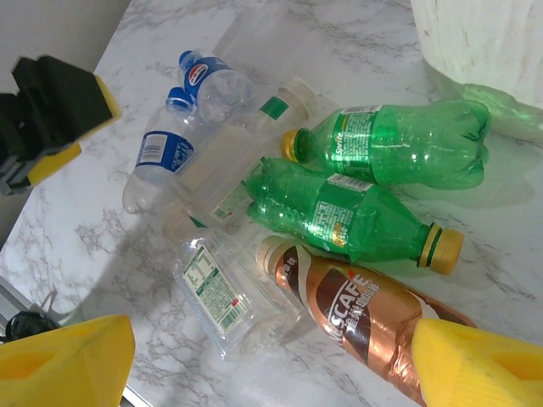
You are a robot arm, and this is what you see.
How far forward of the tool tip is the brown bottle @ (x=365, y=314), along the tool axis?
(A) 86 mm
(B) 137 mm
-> (A) 86 mm
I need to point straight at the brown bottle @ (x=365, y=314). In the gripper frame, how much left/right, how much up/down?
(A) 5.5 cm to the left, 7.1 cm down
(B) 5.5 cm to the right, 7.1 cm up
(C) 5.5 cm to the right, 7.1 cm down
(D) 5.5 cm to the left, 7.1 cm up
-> (C) 5.5 cm to the right, 7.1 cm down
